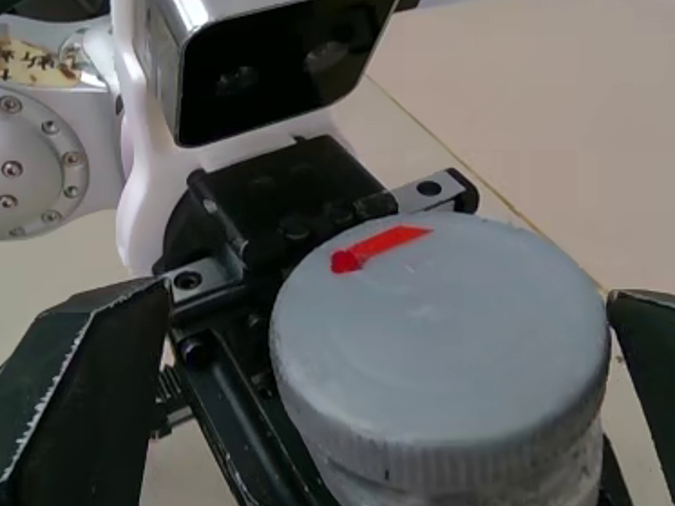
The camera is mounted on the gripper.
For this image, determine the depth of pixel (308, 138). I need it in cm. around 16.9 centimeters
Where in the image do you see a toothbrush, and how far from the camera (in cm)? not visible
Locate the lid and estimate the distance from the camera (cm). (440, 331), 9.7 centimeters
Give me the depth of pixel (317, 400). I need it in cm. around 9.3 centimeters
